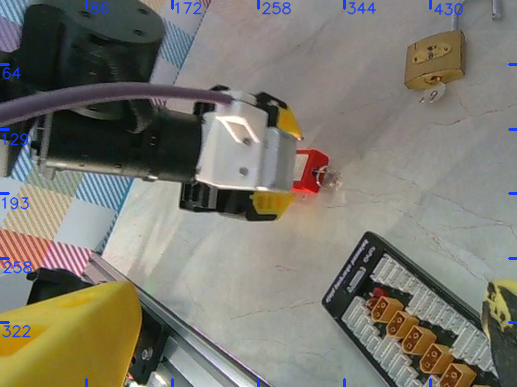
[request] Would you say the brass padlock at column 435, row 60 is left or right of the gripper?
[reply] Right.
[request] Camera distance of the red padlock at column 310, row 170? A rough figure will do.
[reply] ~0.35 meters.
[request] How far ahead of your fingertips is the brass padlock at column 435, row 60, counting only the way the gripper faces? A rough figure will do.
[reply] ~0.24 meters.
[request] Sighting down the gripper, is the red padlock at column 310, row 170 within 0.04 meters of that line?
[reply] No.
